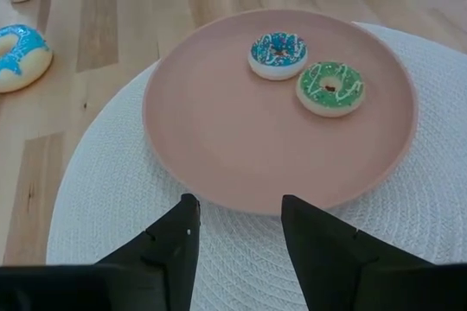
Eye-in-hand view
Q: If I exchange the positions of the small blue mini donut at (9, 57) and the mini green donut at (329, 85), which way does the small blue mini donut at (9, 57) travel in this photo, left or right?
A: right
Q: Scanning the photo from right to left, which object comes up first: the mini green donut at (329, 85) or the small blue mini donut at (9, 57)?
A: the mini green donut
